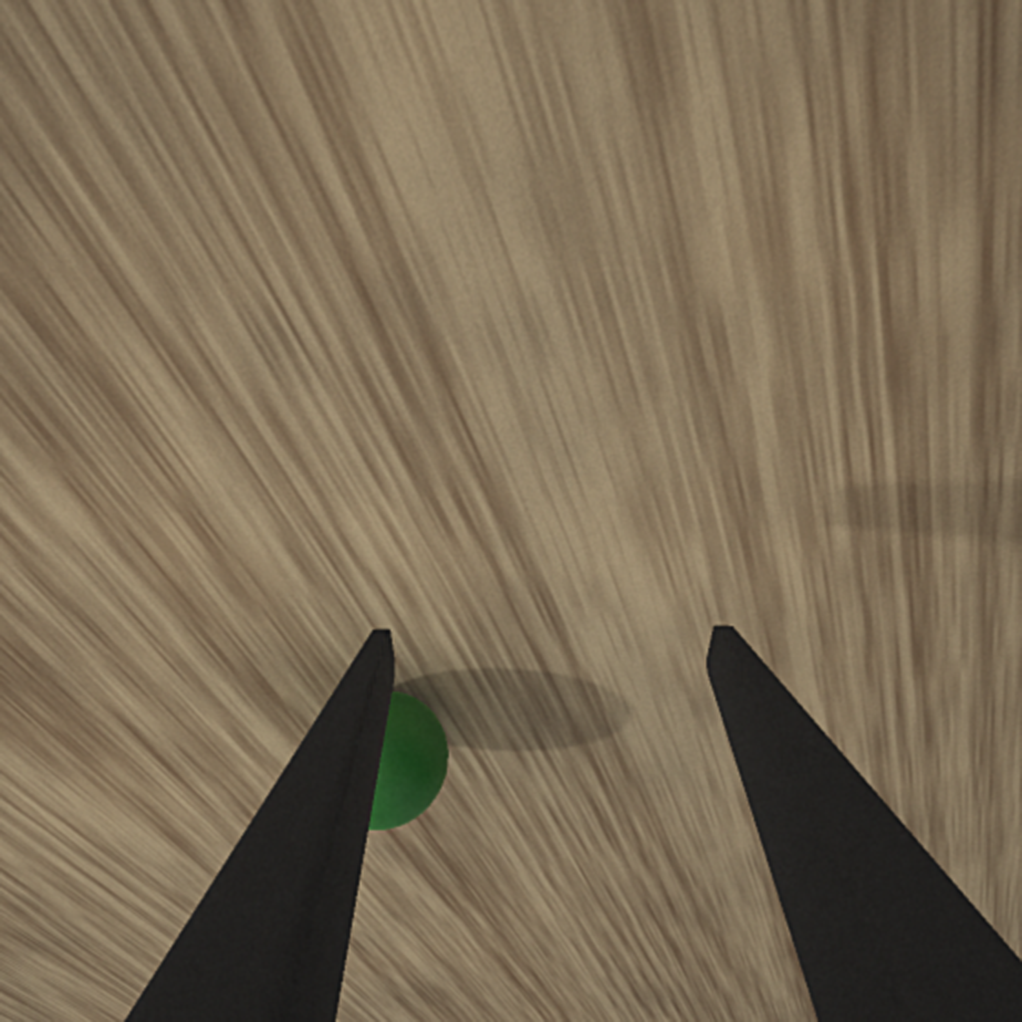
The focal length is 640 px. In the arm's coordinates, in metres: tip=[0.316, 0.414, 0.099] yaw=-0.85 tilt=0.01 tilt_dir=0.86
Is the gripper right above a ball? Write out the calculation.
Ball: at (409, 763)
Where the gripper would land: (538, 495)
Offset right in the picture ≈ -0.032 m
Offset up in the picture ≈ -0.060 m
Picture right, in the arm's axes = (cos(yaw), sin(yaw)) = (cos(-0.85), sin(-0.85)) = (0.660, -0.751)
Picture up, in the arm's axes = (-sin(yaw), cos(yaw)) = (0.751, 0.660)
Move = offset right × picture right + offset up × picture up = -0.032 × (0.660, -0.751) + (-0.060) × (0.751, 0.660) = (-0.066, -0.016) m
New position = tip + move = (0.316, 0.414) + (-0.066, -0.016) = (0.250, 0.398) m
Distance to move = √((-0.066)² + (-0.016)²) = 0.068 m
Lined up (within 0.02 m)? 0.068 ≥ 0.02, so no
